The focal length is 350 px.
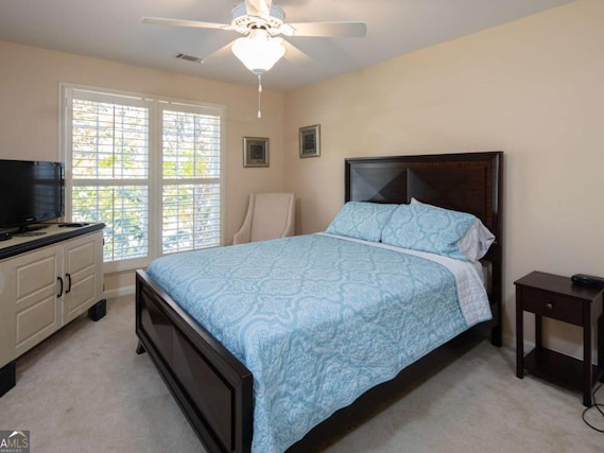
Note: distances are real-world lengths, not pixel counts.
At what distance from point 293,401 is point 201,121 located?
11.7 feet

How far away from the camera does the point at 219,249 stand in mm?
2772

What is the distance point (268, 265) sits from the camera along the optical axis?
7.48 ft

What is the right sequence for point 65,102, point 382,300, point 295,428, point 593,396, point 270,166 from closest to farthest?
point 295,428
point 382,300
point 593,396
point 65,102
point 270,166

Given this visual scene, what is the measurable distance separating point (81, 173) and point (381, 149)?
9.91ft

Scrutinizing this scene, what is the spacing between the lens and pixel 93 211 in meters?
3.55

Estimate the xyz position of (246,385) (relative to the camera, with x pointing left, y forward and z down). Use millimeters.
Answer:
(202, 1287, 582)

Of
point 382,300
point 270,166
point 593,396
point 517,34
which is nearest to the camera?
point 382,300

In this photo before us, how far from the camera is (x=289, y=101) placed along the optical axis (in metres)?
4.81

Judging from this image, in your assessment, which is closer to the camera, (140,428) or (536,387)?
(140,428)

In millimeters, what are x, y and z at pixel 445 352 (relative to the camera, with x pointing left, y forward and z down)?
(-924, 2273, 815)

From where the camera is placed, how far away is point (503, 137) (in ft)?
8.98

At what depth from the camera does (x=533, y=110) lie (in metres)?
2.57

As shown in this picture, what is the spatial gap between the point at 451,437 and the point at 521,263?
1515 mm

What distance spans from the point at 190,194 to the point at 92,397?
8.16 ft

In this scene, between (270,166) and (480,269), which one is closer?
(480,269)

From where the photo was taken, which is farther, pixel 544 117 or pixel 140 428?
pixel 544 117

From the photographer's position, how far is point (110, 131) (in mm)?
3546

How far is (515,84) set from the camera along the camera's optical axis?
265 centimetres

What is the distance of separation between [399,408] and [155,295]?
5.25ft

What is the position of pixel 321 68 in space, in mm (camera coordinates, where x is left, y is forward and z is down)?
(-204, 3762, -1691)

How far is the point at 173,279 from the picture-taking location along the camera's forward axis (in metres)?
2.17

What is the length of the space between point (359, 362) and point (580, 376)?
1.64m
